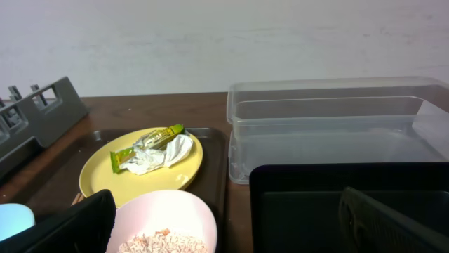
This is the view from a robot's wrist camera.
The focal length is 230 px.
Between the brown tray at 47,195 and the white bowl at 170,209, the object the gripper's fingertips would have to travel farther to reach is the brown tray.
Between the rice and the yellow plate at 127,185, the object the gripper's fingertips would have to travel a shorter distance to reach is the rice.
